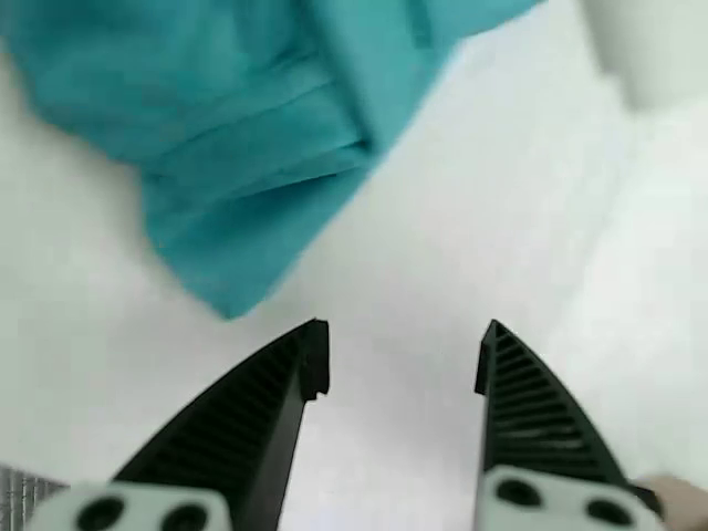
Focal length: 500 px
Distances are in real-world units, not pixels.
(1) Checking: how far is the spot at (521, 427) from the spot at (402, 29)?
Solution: My estimate is 92 mm.
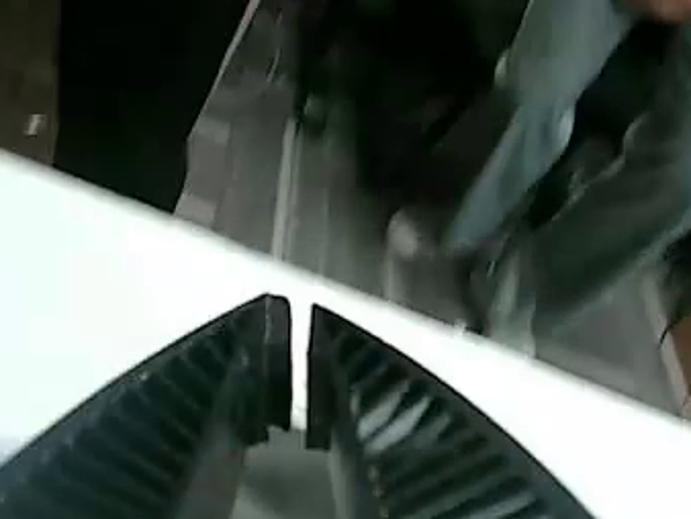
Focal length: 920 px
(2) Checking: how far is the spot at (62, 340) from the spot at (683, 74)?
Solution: My estimate is 1206 mm.
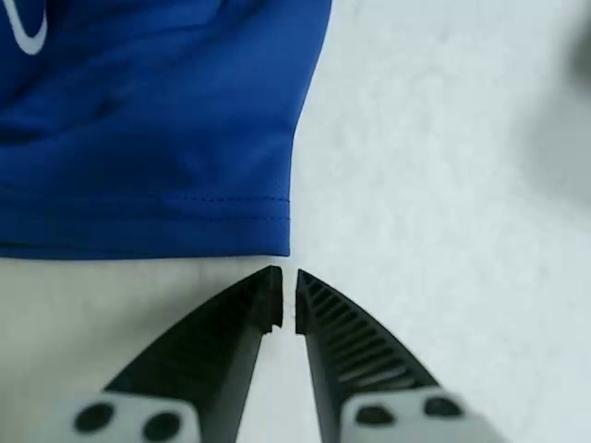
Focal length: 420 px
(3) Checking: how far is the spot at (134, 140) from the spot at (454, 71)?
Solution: My estimate is 113 mm.
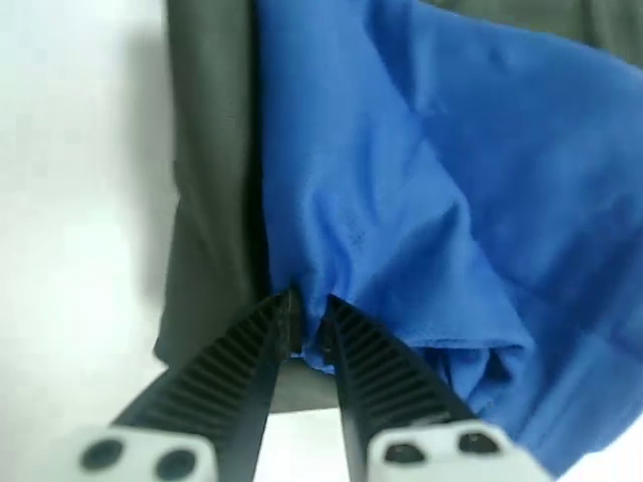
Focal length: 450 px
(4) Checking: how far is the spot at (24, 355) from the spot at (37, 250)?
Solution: My estimate is 43 mm.
